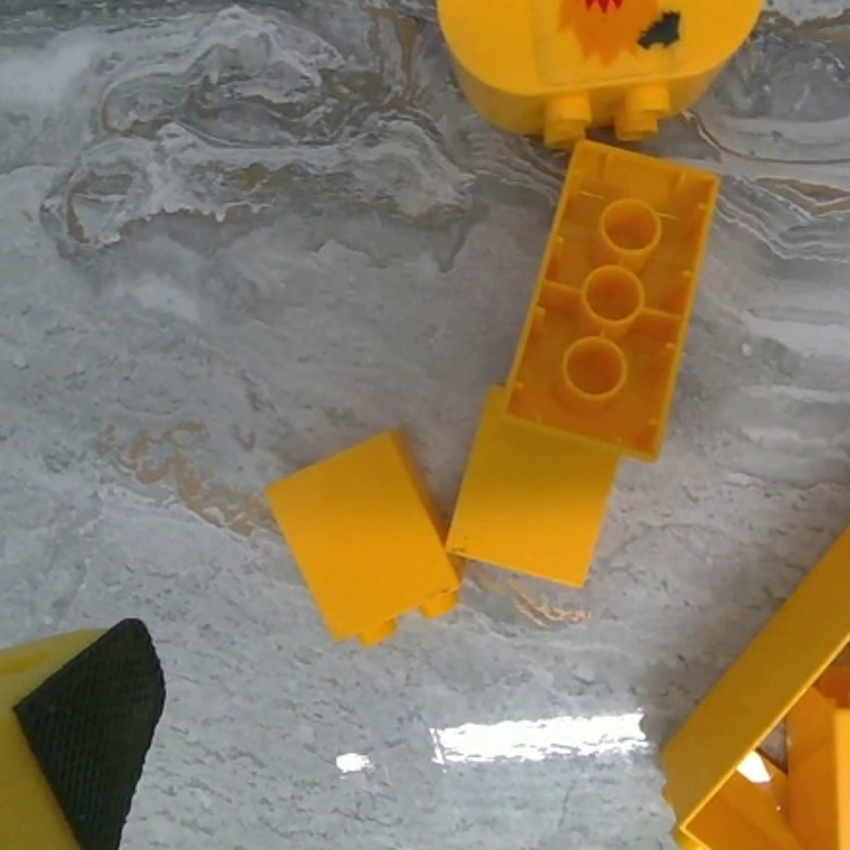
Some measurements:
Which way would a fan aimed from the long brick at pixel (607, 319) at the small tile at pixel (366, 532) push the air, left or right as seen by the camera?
Left
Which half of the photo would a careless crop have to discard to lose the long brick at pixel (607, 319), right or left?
Right
